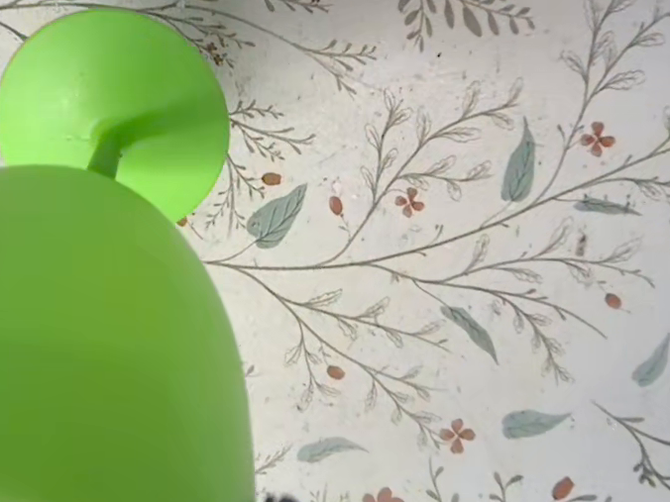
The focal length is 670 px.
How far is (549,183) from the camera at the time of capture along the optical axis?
311 millimetres

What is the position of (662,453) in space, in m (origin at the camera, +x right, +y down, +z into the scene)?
(0.147, 0.084, 0.340)

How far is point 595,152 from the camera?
311 mm

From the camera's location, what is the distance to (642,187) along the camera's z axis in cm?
31.6

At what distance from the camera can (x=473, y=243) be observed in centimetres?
31.1

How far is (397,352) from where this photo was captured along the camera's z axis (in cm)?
31.7

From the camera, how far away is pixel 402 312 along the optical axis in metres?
0.313

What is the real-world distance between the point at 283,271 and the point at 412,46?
11.0 centimetres

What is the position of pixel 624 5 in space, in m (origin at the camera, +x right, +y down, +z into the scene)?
(0.126, -0.104, 0.300)

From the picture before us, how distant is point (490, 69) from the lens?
0.978 feet

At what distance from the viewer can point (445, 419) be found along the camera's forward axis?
32.5 cm

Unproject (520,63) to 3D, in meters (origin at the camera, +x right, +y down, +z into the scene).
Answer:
(0.081, -0.080, 0.299)

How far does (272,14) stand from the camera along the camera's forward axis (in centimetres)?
28.1
